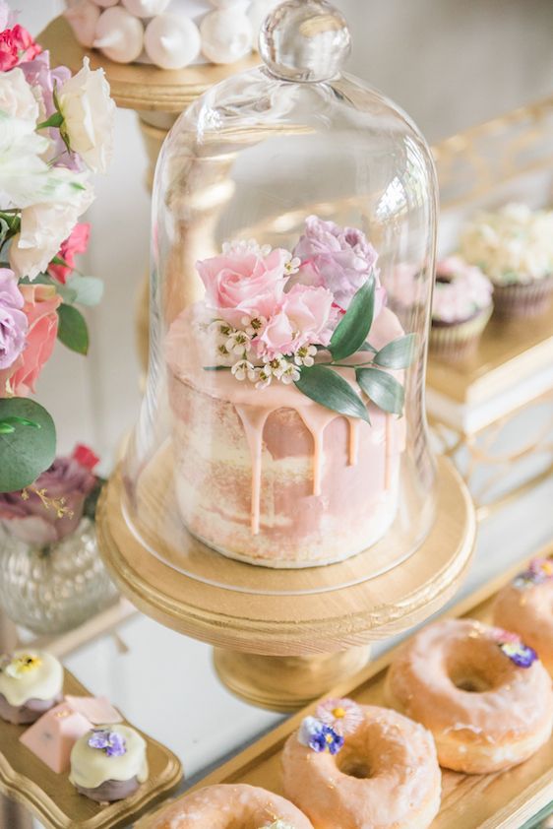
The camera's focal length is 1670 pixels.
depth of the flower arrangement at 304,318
0.915m

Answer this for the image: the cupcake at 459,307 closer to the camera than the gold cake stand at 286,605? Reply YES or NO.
NO

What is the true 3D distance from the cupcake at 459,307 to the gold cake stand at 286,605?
0.473m

